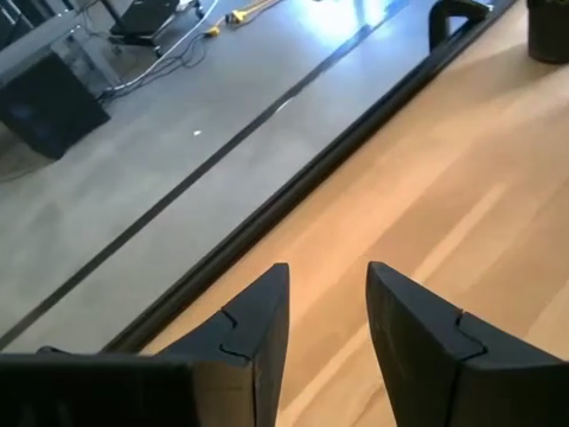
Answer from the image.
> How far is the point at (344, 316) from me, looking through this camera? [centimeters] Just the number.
34
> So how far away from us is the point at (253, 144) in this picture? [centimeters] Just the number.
205
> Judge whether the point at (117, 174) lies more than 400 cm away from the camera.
no
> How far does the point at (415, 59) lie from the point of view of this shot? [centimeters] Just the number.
208
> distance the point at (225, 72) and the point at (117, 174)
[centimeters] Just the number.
102
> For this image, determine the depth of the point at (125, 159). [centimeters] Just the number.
234
